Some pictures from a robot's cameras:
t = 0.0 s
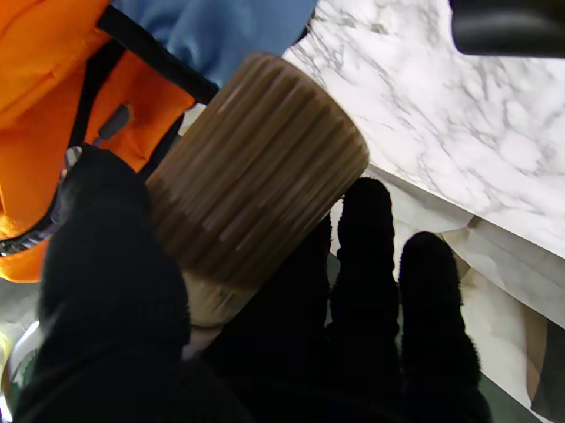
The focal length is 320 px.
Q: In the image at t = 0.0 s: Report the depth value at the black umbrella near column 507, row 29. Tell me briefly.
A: Approximately 12.1 cm.
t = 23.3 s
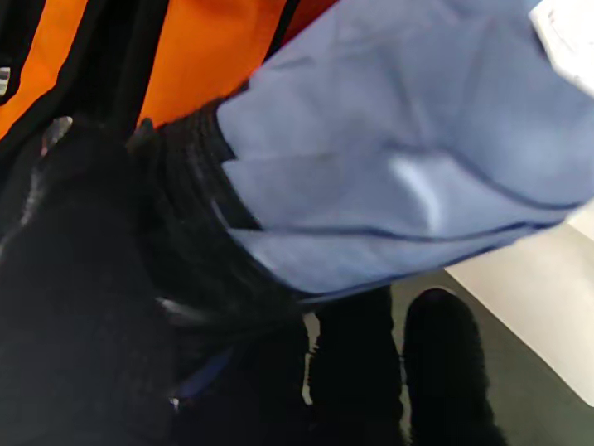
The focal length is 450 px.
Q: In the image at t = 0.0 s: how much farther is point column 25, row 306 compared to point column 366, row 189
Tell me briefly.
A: Just about 82.8 cm.
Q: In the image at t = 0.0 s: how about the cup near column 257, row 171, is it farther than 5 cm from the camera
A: Yes.
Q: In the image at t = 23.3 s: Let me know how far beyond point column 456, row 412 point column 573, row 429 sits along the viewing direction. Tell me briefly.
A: Looks like 40.5 cm.
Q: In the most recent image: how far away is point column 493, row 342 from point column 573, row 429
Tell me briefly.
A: Roughly 12.2 cm in a straight line.
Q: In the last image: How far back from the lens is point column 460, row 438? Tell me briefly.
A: Roughly 11.3 cm.
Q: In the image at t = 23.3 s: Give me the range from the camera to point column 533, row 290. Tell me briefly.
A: Depth: 59.1 cm.
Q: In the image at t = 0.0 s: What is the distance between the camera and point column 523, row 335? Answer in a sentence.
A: Its depth is about 53.3 cm.
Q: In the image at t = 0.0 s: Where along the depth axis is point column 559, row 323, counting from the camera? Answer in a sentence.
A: It's roughly 51.8 cm from the lens.
